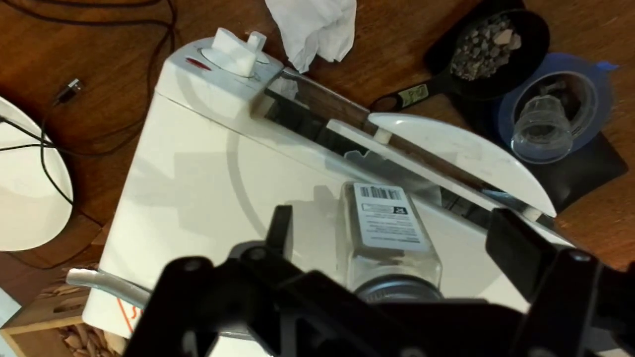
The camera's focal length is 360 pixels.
what is distance of the jar near [389, 218] to the camera
18.5 centimetres.
depth from camera for the surface at [503, 51]
36.5 centimetres.
Could you check if the surface at [175, 166] is closer to the camera than 10 centimetres?
Nope.
how far away is the surface at [534, 81] from the camera in this shot
35.7 centimetres.
What is the depth value of the surface at [437, 270]?
15.6 centimetres.
Checking: how far is the surface at [415, 64] from my camera right now?
39.5 centimetres.
From the camera, how far is the surface at [93, 38]?
39.1 centimetres.
